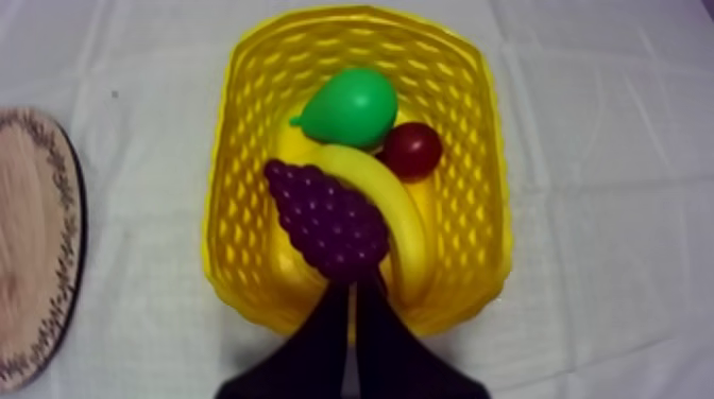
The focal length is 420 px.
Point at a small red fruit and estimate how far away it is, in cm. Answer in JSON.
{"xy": [412, 149], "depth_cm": 30.8}
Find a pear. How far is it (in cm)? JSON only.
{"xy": [351, 105], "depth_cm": 29.6}
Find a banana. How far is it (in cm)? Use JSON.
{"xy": [398, 218], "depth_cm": 29.1}
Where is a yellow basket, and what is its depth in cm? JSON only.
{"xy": [228, 138], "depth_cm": 24.7}
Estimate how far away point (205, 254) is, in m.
0.207
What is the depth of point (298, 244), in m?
0.287
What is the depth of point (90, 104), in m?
0.340
